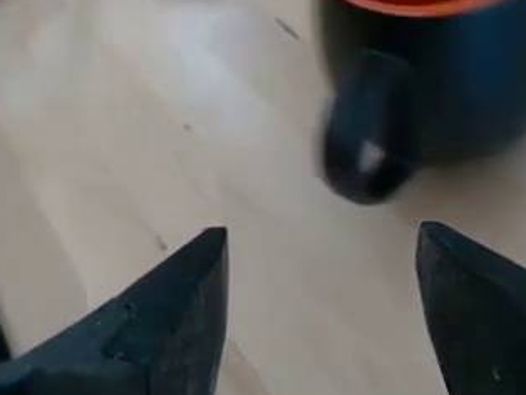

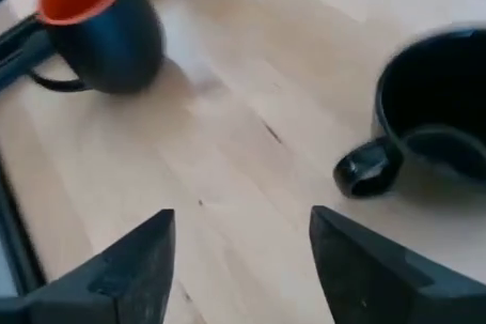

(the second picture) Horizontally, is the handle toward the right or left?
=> Right.
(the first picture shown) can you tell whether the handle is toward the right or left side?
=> Right.
